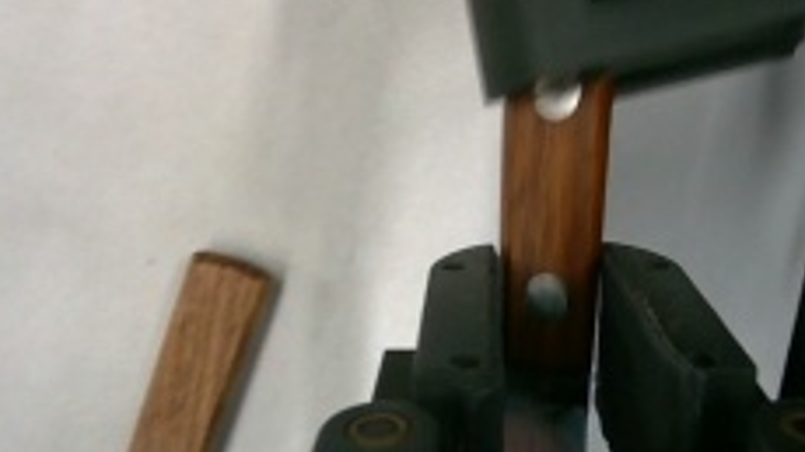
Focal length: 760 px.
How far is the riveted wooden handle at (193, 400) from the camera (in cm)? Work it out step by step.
True size ≈ 1.5 cm
Edges: (152, 386), (225, 411)
Size in the image = sqrt((225 - 152)^2 + (411 - 386)^2) = 77 px
Distance = focal length * true size / size in the image = 760 * 1.5 / 77 = 14.8 cm
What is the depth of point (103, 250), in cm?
15.5
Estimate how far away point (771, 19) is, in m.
0.083
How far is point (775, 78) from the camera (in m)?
0.170
